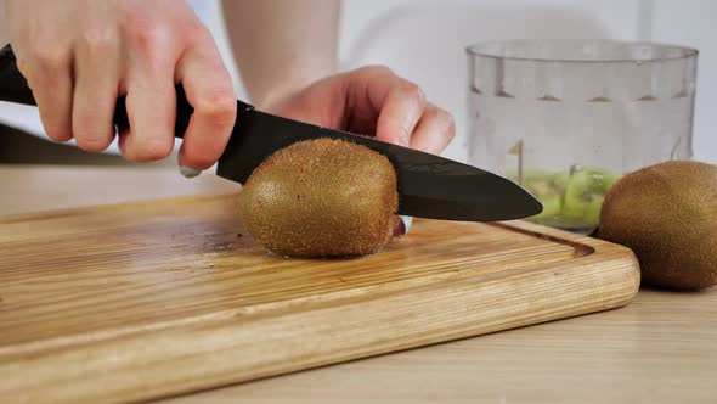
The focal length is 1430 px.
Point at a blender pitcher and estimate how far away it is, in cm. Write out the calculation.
Position in the image: (576, 116)
Edges: (469, 128), (693, 104)
Apparent size = sqrt((693 - 469)^2 + (128 - 104)^2) = 225 px
Actual size ≈ 10.6 cm
Distance = focal length * actual size / apparent size = 1430 * 10.6 / 225 = 67.4 cm
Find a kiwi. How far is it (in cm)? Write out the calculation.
Position in the image: (322, 200)
Edges: (240, 203), (397, 196)
Apparent size = sqrt((397 - 240)^2 + (203 - 196)^2) = 157 px
Actual size ≈ 6.2 cm
Distance = focal length * actual size / apparent size = 1430 * 6.2 / 157 = 56.5 cm
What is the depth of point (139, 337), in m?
0.48
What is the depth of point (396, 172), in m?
0.58
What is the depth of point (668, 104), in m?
0.68
